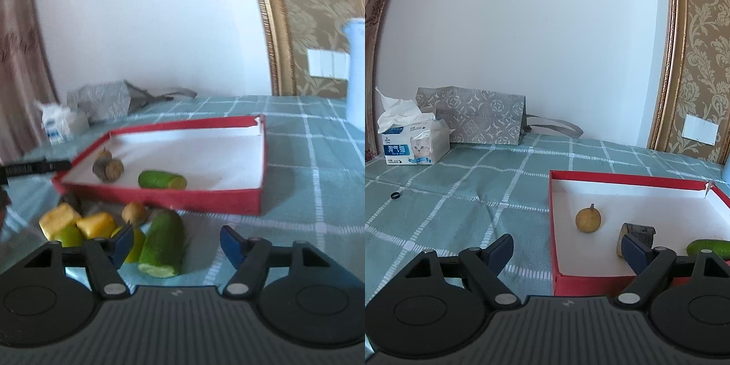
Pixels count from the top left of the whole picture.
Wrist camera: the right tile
How far away from the viewer does the red box seen at column 626, row 178 sit? Tell me briefly.
Roughly 0.330 m.
The grey patterned bag seen at column 471, row 121 or the round yellow fruit seen at column 588, row 220: which one is nearer the camera? Answer in a sentence.
The round yellow fruit is the nearer one.
Let's figure out how wide the round yellow fruit seen at column 588, row 220 is. Tell me briefly.
0.031 m
Depth of the tissue pack seen at column 416, row 143 from the viewer? Tell me briefly.
Somewhere near 0.314 m.
